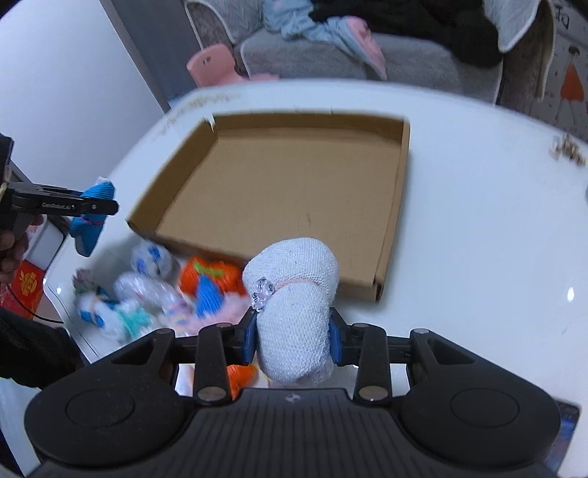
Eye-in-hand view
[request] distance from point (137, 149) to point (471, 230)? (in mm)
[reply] 551
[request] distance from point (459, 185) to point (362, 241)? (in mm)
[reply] 140
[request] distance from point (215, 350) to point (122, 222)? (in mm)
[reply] 345
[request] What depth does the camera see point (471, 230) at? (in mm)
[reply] 229
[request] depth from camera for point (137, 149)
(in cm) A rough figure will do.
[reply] 43
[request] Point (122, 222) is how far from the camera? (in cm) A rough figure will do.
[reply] 33
